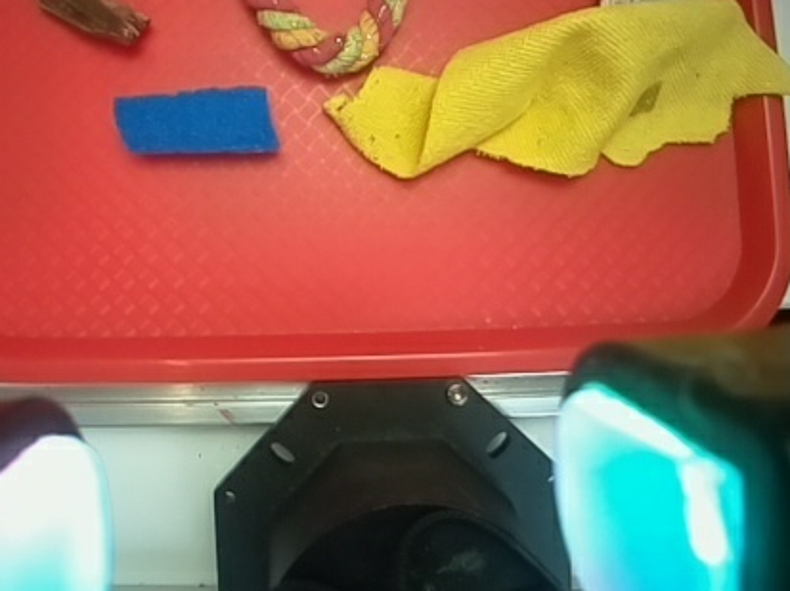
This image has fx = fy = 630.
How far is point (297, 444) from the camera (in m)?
0.269
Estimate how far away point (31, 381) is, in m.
0.271
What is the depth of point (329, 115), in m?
0.292
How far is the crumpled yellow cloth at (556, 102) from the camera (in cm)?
29.7
